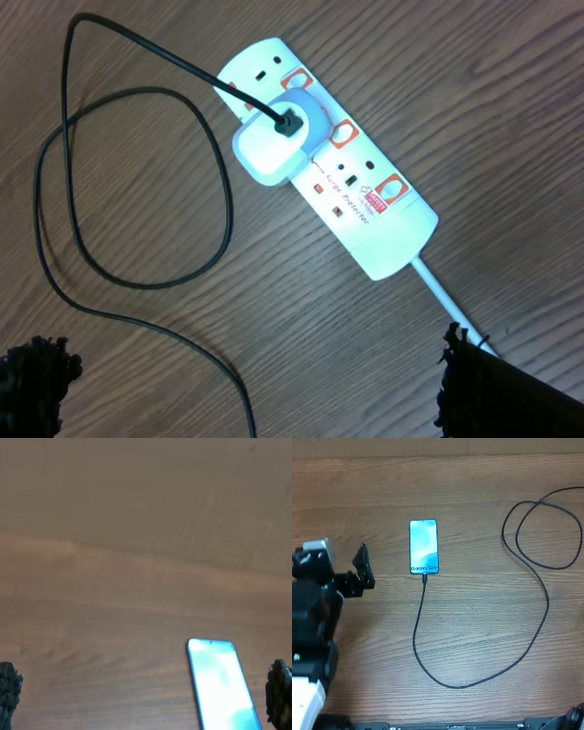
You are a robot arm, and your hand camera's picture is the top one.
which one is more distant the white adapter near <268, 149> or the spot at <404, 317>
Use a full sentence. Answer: Given the white adapter near <268, 149> and the spot at <404, 317>, the farther one from the lens is the spot at <404, 317>.
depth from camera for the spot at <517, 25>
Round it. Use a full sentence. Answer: The estimated depth of the spot at <517, 25> from the camera is 29 centimeters.
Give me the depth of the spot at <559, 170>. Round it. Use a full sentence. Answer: From the lens, the spot at <559, 170> is about 29 centimeters away.
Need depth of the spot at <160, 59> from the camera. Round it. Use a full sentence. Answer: The spot at <160, 59> is at a depth of 35 centimeters.
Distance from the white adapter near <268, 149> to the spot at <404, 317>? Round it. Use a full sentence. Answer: The segment joining the spot at <404, 317> and the white adapter near <268, 149> has a length of 17 centimeters.
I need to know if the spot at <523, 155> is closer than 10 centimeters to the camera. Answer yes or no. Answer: No.
